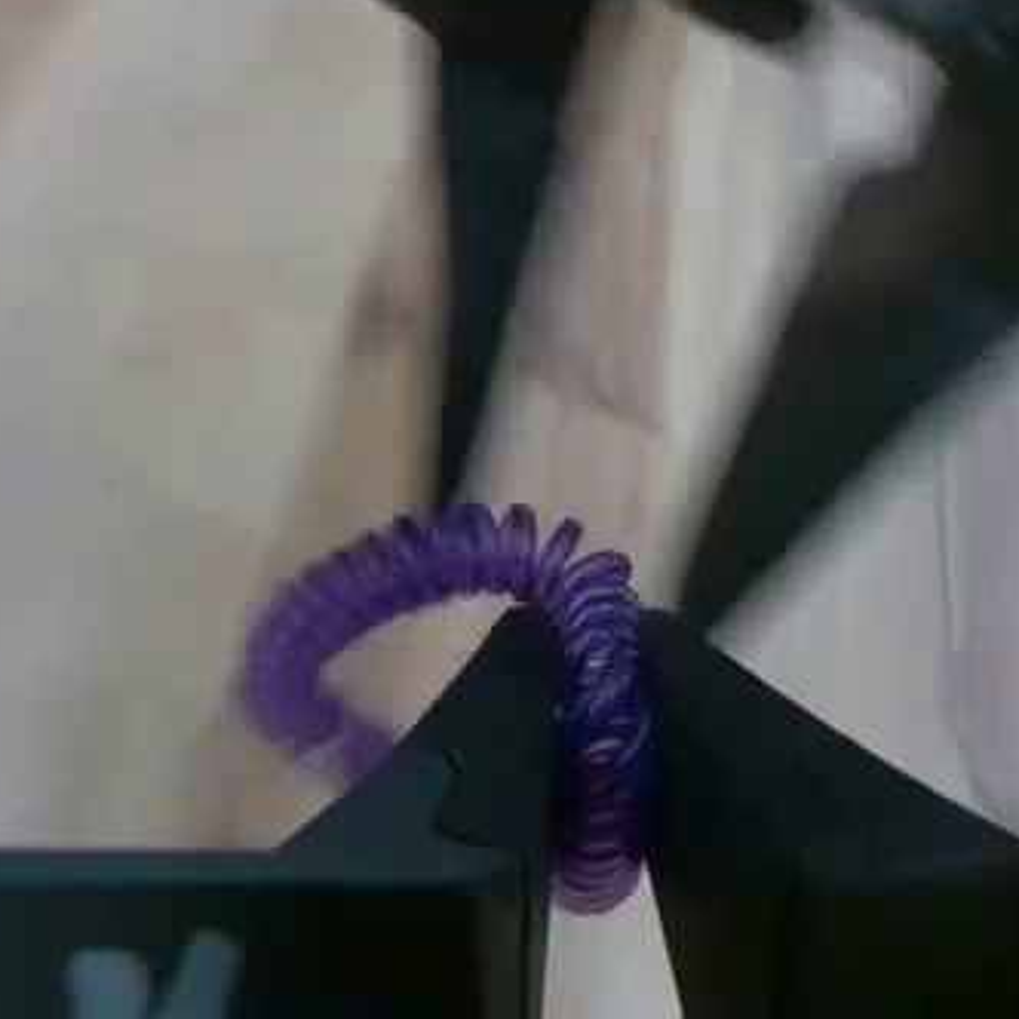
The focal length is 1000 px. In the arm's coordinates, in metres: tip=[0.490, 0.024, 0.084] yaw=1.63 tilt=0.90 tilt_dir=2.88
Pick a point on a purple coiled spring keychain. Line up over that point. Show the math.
Purple coiled spring keychain: at (446, 557)
Where the gripper would land: (362, 787)
Error right in the picture ~ -0.019 m, after correcting for the viewing angle (in raw pixels, the point is right of the landing spot)
Error up in the picture ~ 0.006 m
Picture right, in the arm's axes = (cos(yaw), sin(yaw)) = (cos(1.63), sin(1.63)) = (-0.059, 0.998)
Picture up, in the arm's axes = (-sin(yaw), cos(yaw)) = (-0.998, -0.059)
Move = error right * picture right + error up * picture up = -0.019 * (-0.059, 0.998) + 0.006 * (-0.998, -0.059) = (-0.005, -0.019) m
Target = tip + move = (0.490, 0.024) + (-0.005, -0.019) = (0.485, 0.005) m
Length of the move = sqrt((-0.005)**2 + (-0.019)**2) = 0.01965 m
Already lined up (within 0.02 m)? 0.01965 < 0.02, so yes
